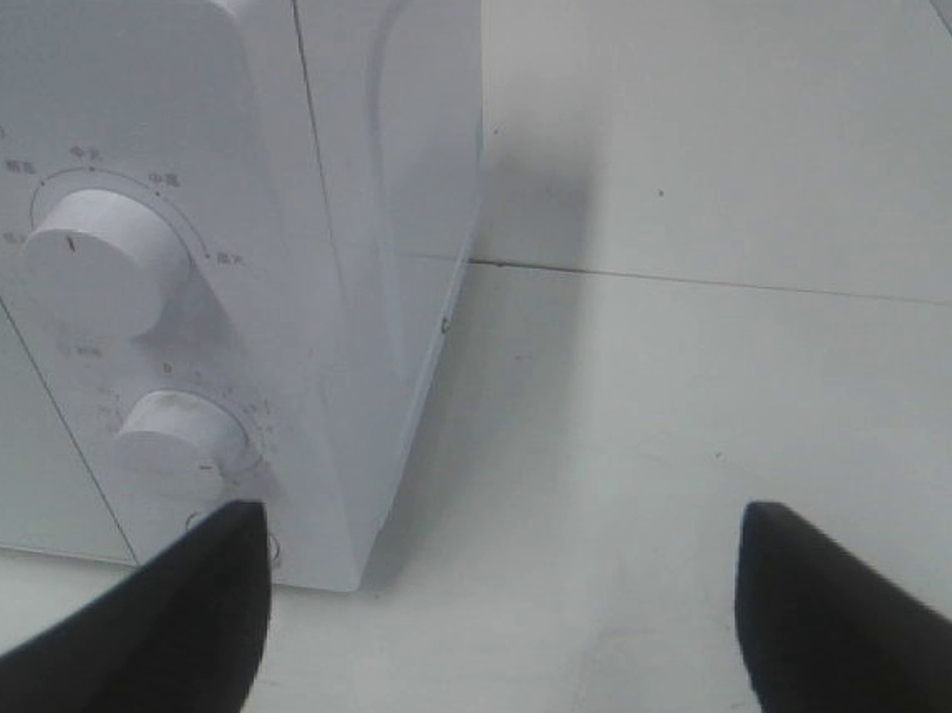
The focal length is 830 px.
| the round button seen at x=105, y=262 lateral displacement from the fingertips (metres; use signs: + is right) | -0.098 |
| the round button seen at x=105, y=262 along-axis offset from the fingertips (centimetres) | 10.2 |
